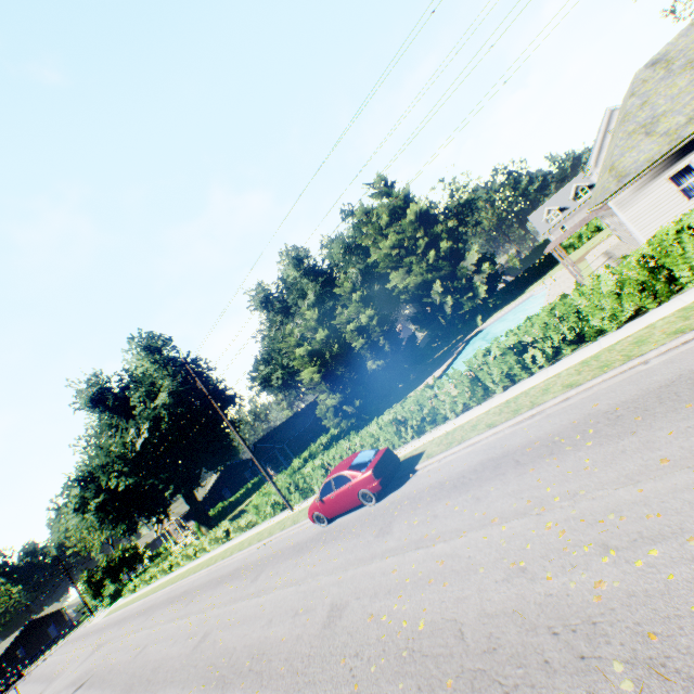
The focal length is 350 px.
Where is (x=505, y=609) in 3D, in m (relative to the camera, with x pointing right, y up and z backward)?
(2.26, -3.74, -4.93)

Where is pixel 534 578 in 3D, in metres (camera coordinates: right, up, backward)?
(2.73, -3.38, -5.07)

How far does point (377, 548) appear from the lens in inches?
368

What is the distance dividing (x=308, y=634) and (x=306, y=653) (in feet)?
1.89

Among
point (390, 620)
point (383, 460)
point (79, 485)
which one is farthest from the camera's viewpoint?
point (79, 485)

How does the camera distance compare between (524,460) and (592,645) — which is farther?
(524,460)

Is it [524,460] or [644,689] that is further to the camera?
[524,460]

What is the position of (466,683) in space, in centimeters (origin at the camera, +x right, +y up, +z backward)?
(151, -426, -439)

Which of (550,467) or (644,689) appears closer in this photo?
(644,689)

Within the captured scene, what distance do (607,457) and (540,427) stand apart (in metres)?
2.79

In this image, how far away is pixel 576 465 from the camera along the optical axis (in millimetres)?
6672

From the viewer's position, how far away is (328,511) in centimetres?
1390

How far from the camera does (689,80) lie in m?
16.3

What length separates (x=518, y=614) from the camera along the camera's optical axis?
4.73 meters

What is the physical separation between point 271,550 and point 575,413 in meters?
15.0

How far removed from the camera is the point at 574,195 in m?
65.0

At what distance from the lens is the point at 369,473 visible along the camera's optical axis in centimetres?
1236

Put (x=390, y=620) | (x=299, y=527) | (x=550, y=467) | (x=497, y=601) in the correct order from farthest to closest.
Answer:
(x=299, y=527) > (x=550, y=467) > (x=390, y=620) > (x=497, y=601)

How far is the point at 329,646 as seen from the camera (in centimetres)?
700

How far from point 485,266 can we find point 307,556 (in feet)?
130

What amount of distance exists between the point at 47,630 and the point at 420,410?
10323cm

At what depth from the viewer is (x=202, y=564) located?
27375 millimetres

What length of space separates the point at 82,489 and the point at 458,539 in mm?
42107
